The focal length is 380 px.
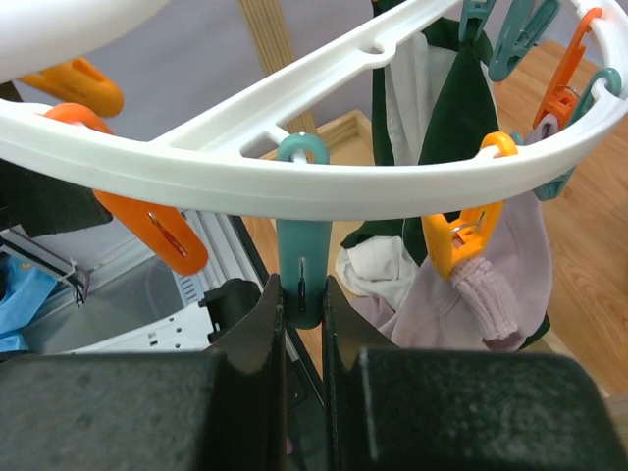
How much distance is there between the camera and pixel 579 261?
52.1cm

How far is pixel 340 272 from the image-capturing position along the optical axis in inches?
22.64

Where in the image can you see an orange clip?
(459, 234)

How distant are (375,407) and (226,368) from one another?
0.016 metres

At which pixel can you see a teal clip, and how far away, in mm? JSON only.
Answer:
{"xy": [299, 263], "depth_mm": 115}

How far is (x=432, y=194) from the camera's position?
0.295ft

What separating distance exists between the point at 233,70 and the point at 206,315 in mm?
355

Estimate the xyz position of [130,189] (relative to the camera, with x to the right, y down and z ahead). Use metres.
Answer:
(-0.039, -0.010, 0.084)

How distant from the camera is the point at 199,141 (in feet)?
0.323

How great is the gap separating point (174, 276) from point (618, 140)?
765 millimetres

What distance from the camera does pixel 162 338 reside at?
438 millimetres

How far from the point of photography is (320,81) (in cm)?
11.3

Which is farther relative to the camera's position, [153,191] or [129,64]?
[129,64]

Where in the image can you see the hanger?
(324,177)

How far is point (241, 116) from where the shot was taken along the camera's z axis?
0.338ft

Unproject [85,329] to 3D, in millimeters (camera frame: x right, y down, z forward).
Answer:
(-385, 164, 647)

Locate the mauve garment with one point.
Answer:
(477,299)

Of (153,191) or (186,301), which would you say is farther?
(186,301)

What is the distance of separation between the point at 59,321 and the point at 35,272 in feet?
0.314

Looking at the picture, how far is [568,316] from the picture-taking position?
1.610ft

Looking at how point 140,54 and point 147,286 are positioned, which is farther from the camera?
point 147,286
